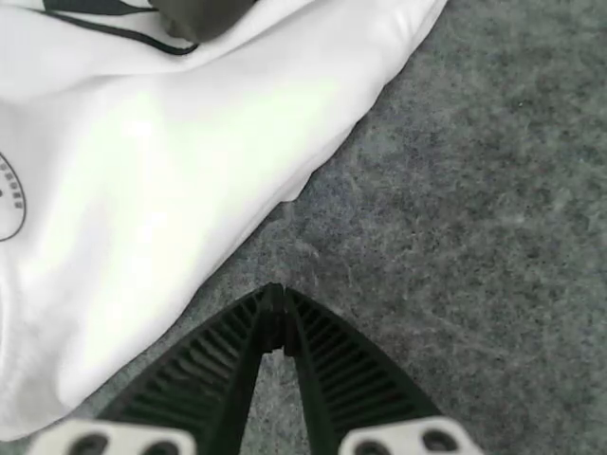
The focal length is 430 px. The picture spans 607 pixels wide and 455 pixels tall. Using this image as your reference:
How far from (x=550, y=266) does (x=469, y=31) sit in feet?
0.253

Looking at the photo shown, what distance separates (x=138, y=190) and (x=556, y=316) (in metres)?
0.128

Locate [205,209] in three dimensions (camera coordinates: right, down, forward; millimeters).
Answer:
(-31, -5, 125)

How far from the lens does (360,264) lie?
13.1cm

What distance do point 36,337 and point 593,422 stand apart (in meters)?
0.161

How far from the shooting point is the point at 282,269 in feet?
0.434

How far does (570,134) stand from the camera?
13.1cm

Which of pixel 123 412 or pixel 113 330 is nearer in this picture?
pixel 123 412

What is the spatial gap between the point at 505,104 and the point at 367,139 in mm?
44

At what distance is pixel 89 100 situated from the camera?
134 mm

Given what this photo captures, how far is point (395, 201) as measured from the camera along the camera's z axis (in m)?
0.132

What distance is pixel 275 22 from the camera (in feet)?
0.467

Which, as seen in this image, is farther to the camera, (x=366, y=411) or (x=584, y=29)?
(x=584, y=29)

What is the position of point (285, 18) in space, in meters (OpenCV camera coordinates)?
(-0.009, -0.069, 0.142)

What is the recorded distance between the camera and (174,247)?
0.125 m

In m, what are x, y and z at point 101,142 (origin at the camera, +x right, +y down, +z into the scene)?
(-0.064, -0.026, 0.132)

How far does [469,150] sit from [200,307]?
0.315 ft

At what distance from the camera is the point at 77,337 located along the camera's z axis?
0.125 m

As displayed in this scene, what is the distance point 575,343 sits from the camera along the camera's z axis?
0.124m
